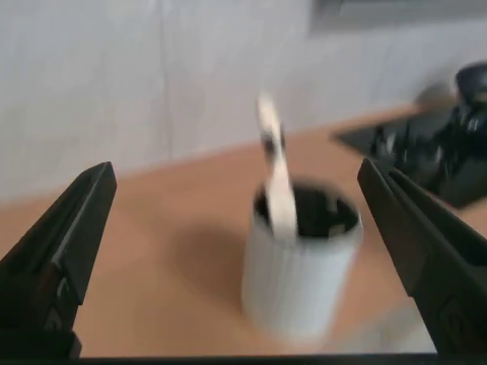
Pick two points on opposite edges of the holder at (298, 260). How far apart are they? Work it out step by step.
Physical size ≈ 13.5 cm
Edge pixels: (246, 251), (348, 269)
Apparent size = √((348 − 246)² + (269 − 251)²) = 104 px
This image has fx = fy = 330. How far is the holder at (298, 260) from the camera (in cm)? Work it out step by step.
Distance from the camera = focal length × physical size / apparent size = 330 × 13.5 / 104 = 42.8 cm
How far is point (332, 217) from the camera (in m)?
0.45
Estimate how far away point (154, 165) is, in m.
0.85
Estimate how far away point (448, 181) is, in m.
0.80
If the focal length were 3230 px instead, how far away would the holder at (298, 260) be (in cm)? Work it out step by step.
Distance from the camera = focal length × physical size / apparent size = 3230 × 13.5 / 104 = 419.3 cm
